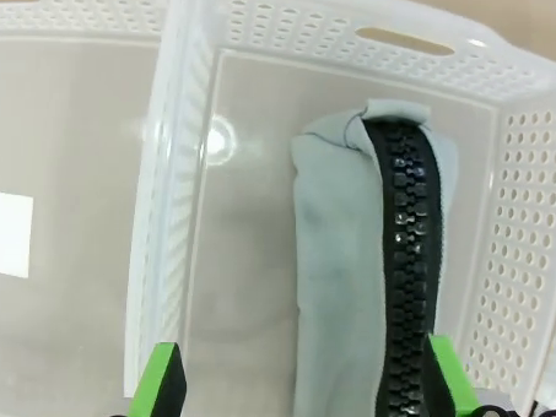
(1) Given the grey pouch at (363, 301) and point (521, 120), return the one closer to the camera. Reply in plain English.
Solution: In the comparison between the grey pouch at (363, 301) and point (521, 120), the closer to the camera is the grey pouch at (363, 301).
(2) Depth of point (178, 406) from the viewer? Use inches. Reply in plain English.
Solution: Point (178, 406) appears at a camera distance of 4.8 inches.
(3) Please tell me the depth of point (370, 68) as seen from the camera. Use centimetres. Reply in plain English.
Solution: Looking through the camera, point (370, 68) is about 25.6 centimetres away.
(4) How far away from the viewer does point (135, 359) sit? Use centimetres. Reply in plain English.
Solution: The z-distance from the camera to point (135, 359) is 18.4 centimetres.
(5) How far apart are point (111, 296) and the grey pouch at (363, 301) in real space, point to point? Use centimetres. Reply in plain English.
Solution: In the real scene, point (111, 296) and the grey pouch at (363, 301) are separated by 14.9 centimetres, point to point.
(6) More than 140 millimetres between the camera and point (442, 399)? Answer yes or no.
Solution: no
